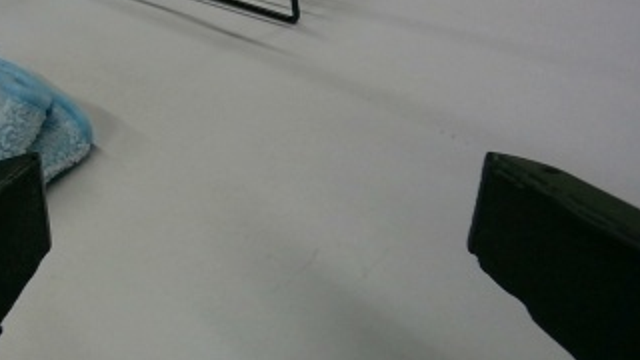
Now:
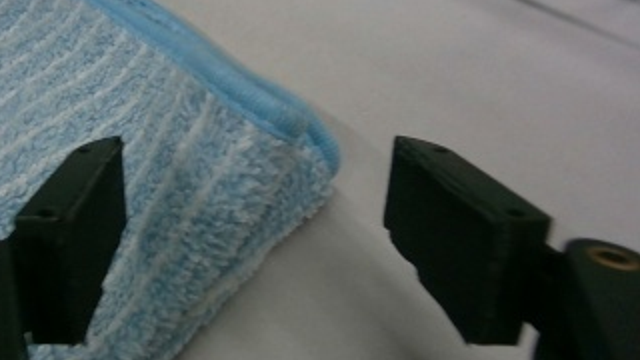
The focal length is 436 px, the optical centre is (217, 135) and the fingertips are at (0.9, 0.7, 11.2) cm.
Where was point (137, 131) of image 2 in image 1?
out of view
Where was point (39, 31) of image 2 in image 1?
out of view
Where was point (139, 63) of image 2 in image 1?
out of view
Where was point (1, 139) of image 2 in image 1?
out of view
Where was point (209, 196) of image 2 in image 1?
out of view
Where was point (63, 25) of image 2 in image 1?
out of view
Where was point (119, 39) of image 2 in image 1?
out of view
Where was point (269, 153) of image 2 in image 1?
[16, 111]
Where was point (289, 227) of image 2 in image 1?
[56, 164]
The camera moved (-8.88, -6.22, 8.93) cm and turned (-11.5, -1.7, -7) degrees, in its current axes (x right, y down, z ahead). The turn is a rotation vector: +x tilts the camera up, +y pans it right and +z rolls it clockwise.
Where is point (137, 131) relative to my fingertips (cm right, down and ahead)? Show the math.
In image 1: out of view, so can't triangulate
Depth by eye ≈ 13.6 cm
Right of the camera = (x - centre x) * depth / focal length = (137 - 217) * 13.6 / 436 = -2.5 cm
Down from the camera = (y - centre y) * depth / focal length = (131 - 135) * 13.6 / 436 = -0.1 cm
From the fingertips = (right, down, depth) - fingertips = (-2.5, -0.1, 13.6) - (0.9, 0.7, 11.2) = (-3.4, -0.8, 2.4) cm
If I closed now, would that point be between the fingertips? no
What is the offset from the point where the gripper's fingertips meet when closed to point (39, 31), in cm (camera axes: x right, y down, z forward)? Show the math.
In image 1: out of view, so can't triangulate
Depth by eye ≈ 17.2 cm
Right of the camera = (x - centre x) * depth / focal length = (39 - 217) * 17.2 / 436 = -7.0 cm
Down from the camera = (y - centre y) * depth / focal length = (31 - 135) * 17.2 / 436 = -4.1 cm
From the fingertips = (right, down, depth) - fingertips = (-7.0, -4.1, 17.2) - (0.9, 0.7, 11.2) = (-7.9, -4.8, 6.0) cm
If I closed now, would that point be between the fingertips? no
